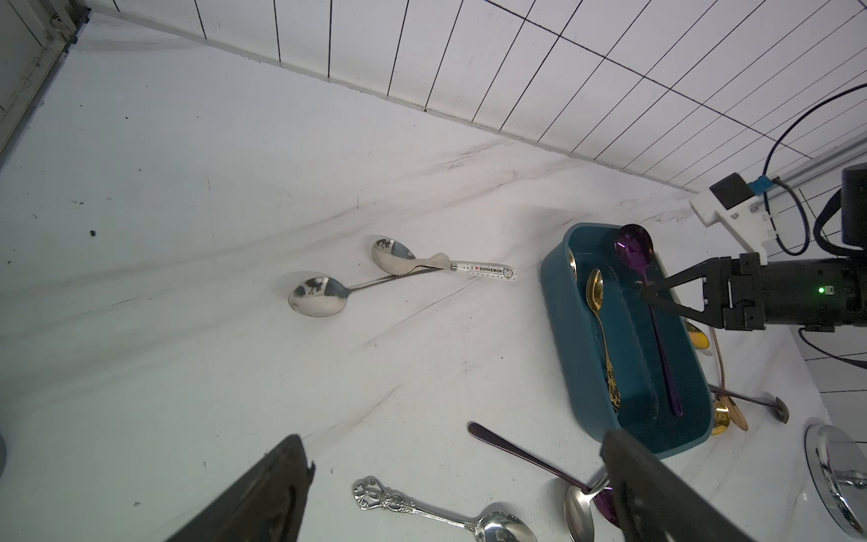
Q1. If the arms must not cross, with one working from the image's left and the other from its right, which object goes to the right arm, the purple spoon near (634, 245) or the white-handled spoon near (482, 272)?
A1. the purple spoon

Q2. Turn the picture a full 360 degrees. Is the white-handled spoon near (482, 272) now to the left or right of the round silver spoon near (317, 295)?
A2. right

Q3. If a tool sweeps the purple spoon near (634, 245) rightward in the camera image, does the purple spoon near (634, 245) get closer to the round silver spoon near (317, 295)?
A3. no

